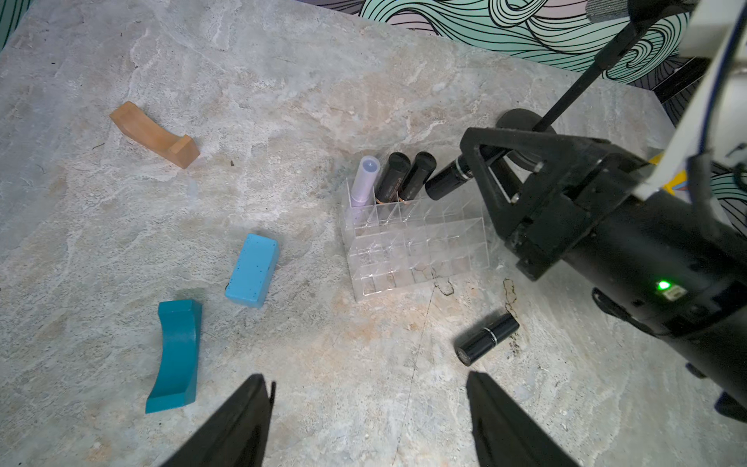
### Does a tool sliding straight from the pale lavender tube to the light blue block at pixel (247, 287) move toward the image's left edge?
(1) no
(2) yes
(2) yes

### If something is placed just left of the pale lavender tube in the picture, is it on the side of the pale lavender tube that faces the teal curved block at pixel (175, 388)?
(1) yes
(2) no
(1) yes

### With a dark bar growing down from the image's top, would the light blue block at pixel (247, 287) stay uncovered longer than the pale lavender tube?
(1) no
(2) yes
(2) yes

### If something struck the teal curved block at pixel (175, 388) on its right as seen in the photo, would the teal curved block at pixel (175, 388) move toward the middle or the edge of the frame?
(1) the edge
(2) the middle
(1) the edge

